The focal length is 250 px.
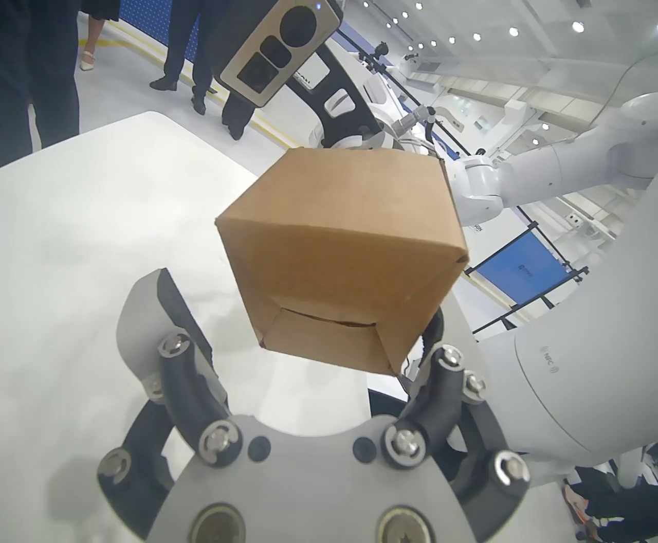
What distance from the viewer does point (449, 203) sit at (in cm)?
8.1

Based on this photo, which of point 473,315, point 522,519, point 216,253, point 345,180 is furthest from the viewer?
point 473,315

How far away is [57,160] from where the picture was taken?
1.044ft

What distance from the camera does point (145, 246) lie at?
1.074 feet

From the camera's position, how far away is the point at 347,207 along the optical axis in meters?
0.078

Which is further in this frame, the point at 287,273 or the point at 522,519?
the point at 522,519

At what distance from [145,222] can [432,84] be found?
640.1 centimetres

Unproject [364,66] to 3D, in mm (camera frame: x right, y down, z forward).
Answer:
(465, -1957, 2214)

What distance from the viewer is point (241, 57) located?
4.57 inches

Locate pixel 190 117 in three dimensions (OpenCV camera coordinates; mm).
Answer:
(-993, -1267, 1907)

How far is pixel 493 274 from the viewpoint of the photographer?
3.587 m

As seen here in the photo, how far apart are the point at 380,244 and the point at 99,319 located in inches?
11.86

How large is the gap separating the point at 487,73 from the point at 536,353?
20.386 feet

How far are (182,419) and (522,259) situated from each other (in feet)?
14.460

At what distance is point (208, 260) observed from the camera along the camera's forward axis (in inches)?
14.94

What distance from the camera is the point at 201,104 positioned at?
1973mm

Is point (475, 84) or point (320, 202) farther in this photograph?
point (475, 84)

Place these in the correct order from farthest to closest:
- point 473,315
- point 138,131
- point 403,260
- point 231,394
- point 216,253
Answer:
point 473,315 → point 138,131 → point 216,253 → point 231,394 → point 403,260

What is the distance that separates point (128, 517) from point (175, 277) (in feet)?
1.037

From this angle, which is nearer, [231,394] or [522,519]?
[231,394]

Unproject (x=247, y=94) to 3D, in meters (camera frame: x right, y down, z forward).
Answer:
(-0.038, -0.102, 0.135)

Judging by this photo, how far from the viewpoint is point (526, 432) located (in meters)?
0.326

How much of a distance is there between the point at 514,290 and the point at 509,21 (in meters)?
4.122
